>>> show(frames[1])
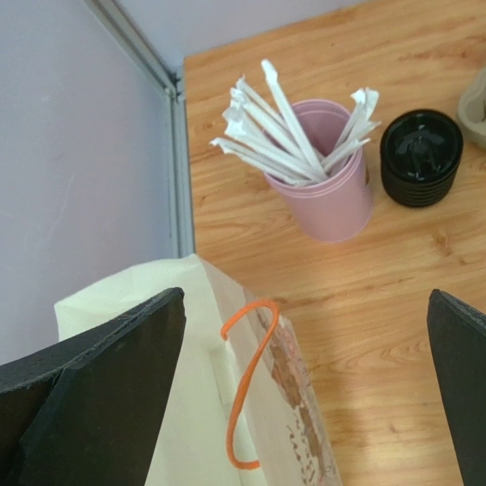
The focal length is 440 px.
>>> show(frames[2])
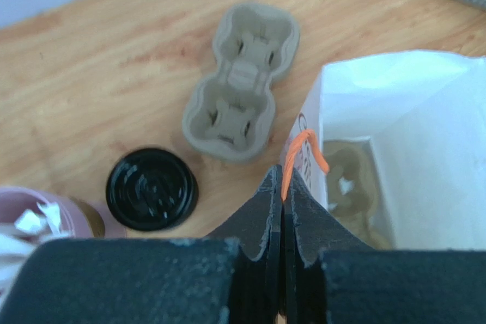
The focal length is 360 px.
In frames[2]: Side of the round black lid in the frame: left.
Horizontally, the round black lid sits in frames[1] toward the right.
